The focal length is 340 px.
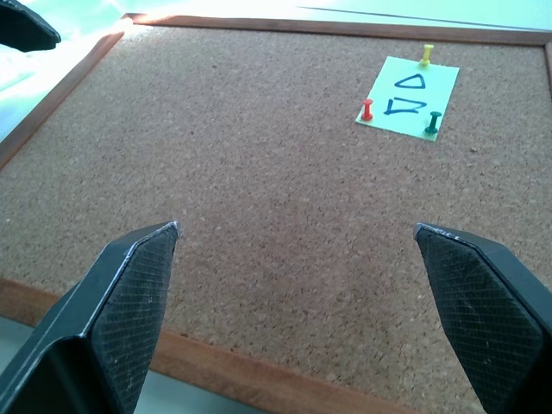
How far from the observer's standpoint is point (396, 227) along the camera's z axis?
0.587ft

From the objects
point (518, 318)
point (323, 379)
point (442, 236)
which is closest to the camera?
point (518, 318)

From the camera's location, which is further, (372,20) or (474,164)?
(372,20)

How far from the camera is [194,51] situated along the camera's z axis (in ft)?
0.997

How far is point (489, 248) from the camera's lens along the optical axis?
0.243 ft

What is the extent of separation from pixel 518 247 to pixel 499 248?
0.374 feet

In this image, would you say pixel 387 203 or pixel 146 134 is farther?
pixel 146 134

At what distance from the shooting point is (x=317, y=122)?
231 millimetres

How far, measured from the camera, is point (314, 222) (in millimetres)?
188

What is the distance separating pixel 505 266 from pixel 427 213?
0.117 meters

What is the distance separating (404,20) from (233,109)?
184mm

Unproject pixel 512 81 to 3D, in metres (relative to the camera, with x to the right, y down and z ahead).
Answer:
(0.162, -0.084, 0.225)

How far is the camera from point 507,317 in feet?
0.211

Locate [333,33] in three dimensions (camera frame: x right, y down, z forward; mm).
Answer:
(52, -147, 287)

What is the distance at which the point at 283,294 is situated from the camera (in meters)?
0.167

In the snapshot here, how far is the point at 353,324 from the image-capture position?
0.154m

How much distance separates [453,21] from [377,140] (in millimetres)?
167

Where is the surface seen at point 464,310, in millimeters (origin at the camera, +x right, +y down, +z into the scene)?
(45, 24, 78)

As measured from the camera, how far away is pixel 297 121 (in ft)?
0.770

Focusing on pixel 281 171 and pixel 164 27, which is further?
pixel 164 27

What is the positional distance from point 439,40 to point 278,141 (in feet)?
0.513

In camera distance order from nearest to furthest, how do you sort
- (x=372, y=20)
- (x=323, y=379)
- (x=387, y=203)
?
(x=323, y=379) < (x=387, y=203) < (x=372, y=20)

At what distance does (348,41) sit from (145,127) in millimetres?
178
